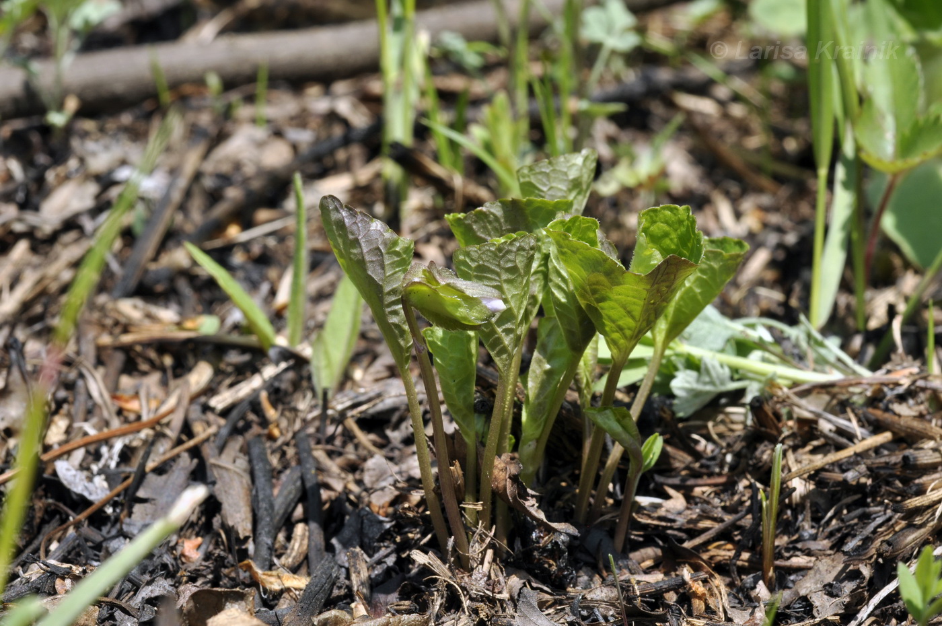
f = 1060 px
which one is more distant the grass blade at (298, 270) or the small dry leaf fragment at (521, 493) The grass blade
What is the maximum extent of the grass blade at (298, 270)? ~4.4 centimetres
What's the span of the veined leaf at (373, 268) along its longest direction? ~3.3 centimetres
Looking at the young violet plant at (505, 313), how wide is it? ~6.7 centimetres
